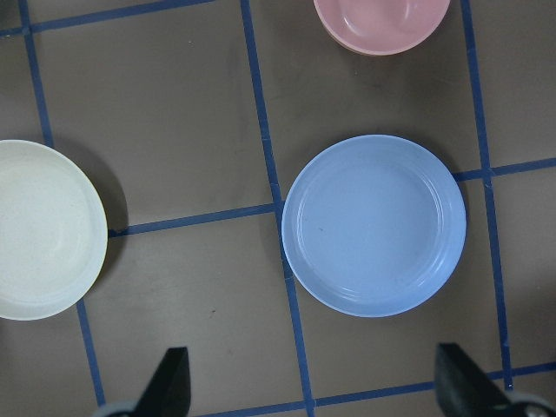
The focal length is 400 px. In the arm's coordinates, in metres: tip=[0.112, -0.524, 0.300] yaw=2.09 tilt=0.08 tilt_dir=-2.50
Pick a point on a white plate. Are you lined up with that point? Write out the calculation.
White plate: pixel (373, 221)
Spot straight below the gripper: (294, 253)
Gap right in the image ≈ 0.091 m
Gap up in the image ≈ 0.032 m
Image right, in the arm's axes = (cos(yaw), sin(yaw)) = (cos(2.09), sin(2.09)) = (-0.496, 0.868)
Image up, in the arm's axes = (-sin(yaw), cos(yaw)) = (-0.868, -0.496)
Move = gap right × image right + gap up × image up = 0.091 × (-0.496, 0.868) + 0.032 × (-0.868, -0.496) = (-0.073, 0.063) m
New position = tip + move = (0.112, -0.524) + (-0.073, 0.063) = (0.039, -0.461) m
Distance to move = √((-0.073)² + 0.063²) = 0.096 m
Lined up (within 0.02 m)? 0.096 ≥ 0.02, so no
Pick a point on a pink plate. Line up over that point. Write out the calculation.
Pink plate: pixel (367, 26)
Spot straight below the gripper: (294, 253)
Gap right in the image ≈ 0.086 m
Gap up in the image ≈ 0.245 m
Image right, in the arm's axes = (cos(yaw), sin(yaw)) = (cos(2.09), sin(2.09)) = (-0.496, 0.868)
Image up, in the arm's axes = (-sin(yaw), cos(yaw)) = (-0.868, -0.496)
Move = gap right × image right + gap up × image up = 0.086 × (-0.496, 0.868) + 0.245 × (-0.868, -0.496) = (-0.255, -0.047) m
New position = tip + move = (0.112, -0.524) + (-0.255, -0.047) = (-0.143, -0.571) m
Distance to move = √((-0.255)² + (-0.047)²) = 0.259 m
Lined up to begin with (within 0.02 m)? 0.259 ≥ 0.02, so no
